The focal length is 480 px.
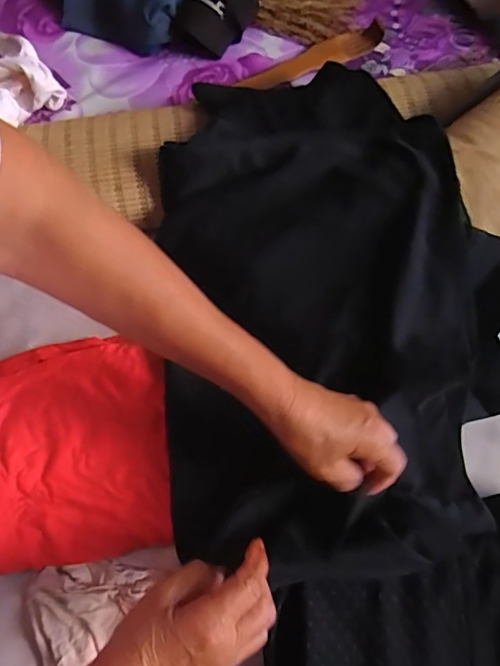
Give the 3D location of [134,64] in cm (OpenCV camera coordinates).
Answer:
(-14.2, -32.3, 63.1)

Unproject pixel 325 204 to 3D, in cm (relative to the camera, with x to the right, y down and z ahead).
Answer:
(6.8, -11.3, 44.9)

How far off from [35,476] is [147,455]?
105 mm

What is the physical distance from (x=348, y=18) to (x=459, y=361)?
502 millimetres

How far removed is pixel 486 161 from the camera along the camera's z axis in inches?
18.01

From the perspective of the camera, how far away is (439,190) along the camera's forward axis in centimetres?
43.5

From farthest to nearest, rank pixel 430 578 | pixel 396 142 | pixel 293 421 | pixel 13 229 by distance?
pixel 396 142
pixel 430 578
pixel 293 421
pixel 13 229

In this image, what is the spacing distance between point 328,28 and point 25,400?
574mm

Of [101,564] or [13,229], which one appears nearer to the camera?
[13,229]

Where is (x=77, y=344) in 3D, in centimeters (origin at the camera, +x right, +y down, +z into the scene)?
(-17.0, 1.4, 47.0)

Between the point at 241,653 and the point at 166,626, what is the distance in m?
0.05

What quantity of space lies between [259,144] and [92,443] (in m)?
0.33

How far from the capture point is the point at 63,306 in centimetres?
46.9

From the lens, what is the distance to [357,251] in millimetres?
420

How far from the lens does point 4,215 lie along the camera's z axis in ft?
0.80

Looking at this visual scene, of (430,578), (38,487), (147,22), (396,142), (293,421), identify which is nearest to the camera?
(293,421)

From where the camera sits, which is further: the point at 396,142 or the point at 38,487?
the point at 396,142

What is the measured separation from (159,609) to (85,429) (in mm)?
215

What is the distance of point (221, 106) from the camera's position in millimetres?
511

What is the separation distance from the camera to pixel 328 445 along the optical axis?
32.1 cm

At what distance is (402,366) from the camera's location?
38.1 cm

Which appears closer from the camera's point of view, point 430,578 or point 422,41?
point 430,578

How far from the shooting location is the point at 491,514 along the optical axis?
408 millimetres
